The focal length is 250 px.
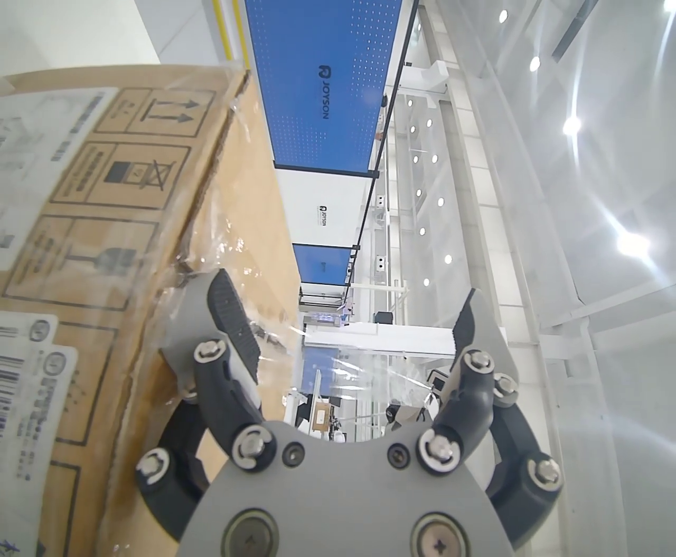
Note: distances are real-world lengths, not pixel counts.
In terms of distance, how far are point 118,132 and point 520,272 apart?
5863 mm

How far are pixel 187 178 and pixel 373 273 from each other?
6.484 meters

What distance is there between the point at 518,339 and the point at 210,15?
5721 mm

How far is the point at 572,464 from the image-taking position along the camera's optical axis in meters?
3.637

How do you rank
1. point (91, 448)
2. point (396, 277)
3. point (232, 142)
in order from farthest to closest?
1. point (396, 277)
2. point (232, 142)
3. point (91, 448)

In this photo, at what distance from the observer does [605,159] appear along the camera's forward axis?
3282 millimetres

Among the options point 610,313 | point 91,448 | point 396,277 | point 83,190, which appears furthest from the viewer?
point 396,277

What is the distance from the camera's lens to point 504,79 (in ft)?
16.656

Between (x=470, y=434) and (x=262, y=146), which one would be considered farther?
(x=262, y=146)

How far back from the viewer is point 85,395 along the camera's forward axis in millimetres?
66

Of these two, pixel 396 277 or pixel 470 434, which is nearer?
pixel 470 434

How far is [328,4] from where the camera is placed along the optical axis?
1351 millimetres

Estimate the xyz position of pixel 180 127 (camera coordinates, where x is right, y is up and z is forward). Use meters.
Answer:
(-0.071, 0.065, 0.105)

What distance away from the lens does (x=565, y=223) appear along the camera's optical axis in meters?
4.000

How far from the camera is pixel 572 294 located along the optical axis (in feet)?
12.781

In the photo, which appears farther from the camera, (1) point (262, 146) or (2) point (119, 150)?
(1) point (262, 146)

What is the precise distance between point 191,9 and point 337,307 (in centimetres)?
489.6

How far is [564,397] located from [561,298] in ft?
5.455

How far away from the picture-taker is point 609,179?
127.69 inches

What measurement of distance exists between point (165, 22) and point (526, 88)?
610.0 cm

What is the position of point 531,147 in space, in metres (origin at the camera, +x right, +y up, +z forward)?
(3.506, 2.482, 4.577)

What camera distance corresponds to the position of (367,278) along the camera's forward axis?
21.197 ft

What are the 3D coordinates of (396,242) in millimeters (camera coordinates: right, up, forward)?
(1394, 978, 6836)
